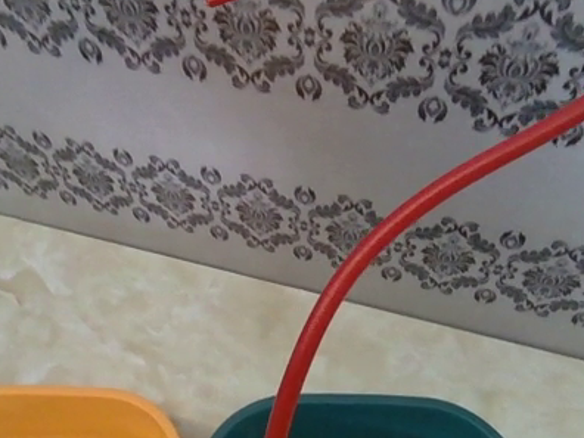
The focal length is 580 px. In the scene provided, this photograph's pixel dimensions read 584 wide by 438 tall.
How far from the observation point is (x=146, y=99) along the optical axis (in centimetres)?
32.7

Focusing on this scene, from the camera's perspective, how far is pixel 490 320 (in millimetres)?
387

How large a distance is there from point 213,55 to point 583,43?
0.162 m

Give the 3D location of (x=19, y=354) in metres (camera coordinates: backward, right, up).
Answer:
(-0.388, -0.190, -0.094)

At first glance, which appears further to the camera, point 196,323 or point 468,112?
point 196,323

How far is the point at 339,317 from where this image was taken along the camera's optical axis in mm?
407

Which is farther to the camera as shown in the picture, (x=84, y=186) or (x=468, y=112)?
(x=84, y=186)

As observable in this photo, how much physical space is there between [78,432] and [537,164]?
0.292 m

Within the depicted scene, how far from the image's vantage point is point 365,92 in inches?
11.14

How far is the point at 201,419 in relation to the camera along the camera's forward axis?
0.359m

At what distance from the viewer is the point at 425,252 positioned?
0.356 m

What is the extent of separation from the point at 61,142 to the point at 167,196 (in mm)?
77

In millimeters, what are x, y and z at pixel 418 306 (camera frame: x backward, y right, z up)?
(-397, 86, -60)

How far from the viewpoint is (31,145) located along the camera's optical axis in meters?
0.387

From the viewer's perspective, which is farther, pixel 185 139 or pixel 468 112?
pixel 185 139

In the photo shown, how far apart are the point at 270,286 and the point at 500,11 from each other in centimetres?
24.7

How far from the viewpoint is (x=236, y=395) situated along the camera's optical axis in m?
0.369

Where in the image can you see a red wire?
[356,261]
